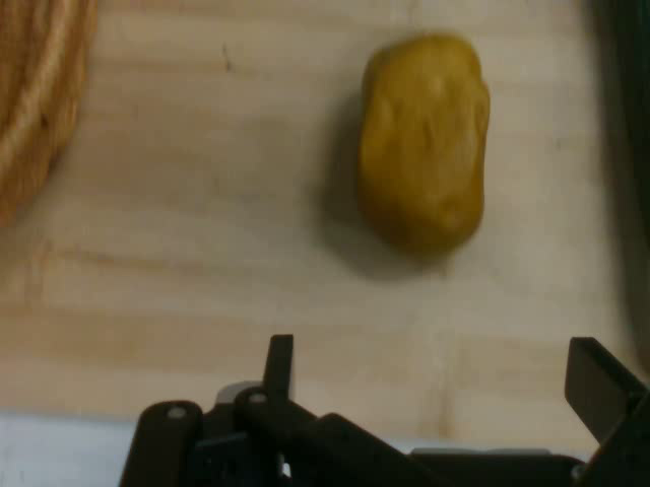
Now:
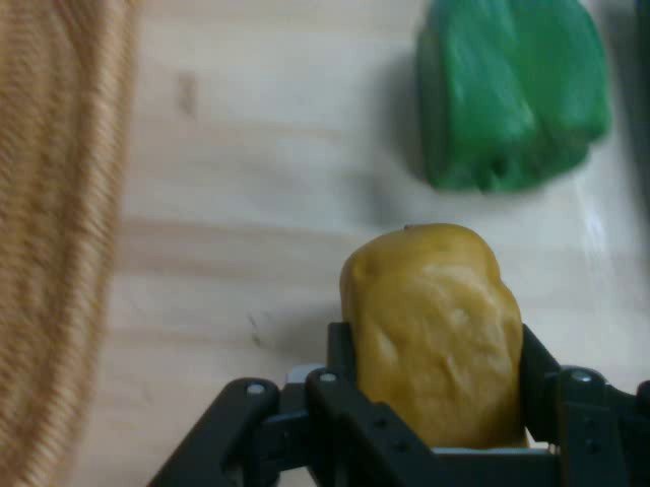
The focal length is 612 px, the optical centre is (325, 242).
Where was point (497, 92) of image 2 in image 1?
out of view
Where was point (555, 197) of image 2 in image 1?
out of view
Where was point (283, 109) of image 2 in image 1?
out of view
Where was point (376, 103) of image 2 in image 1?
out of view
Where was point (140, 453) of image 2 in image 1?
[130, 159]
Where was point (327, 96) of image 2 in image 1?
out of view
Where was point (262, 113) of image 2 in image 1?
out of view
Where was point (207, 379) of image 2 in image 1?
[186, 100]
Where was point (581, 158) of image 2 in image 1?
out of view
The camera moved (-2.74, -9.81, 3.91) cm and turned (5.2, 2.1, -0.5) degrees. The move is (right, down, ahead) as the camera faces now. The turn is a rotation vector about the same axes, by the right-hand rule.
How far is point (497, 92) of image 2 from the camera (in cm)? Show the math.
Same point in image 1: out of view, so can't triangulate
Estimated depth ≈ 21.9 cm
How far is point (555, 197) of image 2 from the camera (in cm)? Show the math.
Same point in image 1: out of view, so can't triangulate
Estimated depth ≈ 27.1 cm
